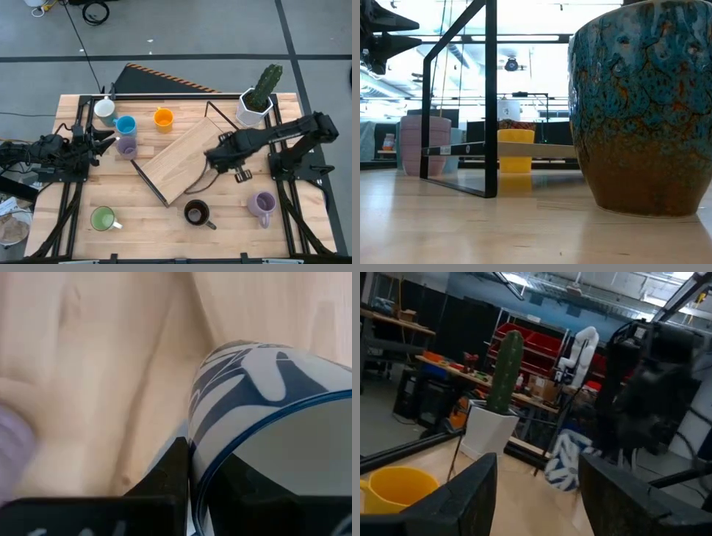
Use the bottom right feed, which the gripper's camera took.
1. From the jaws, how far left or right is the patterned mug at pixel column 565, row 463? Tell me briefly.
About 8.2 centimeters right.
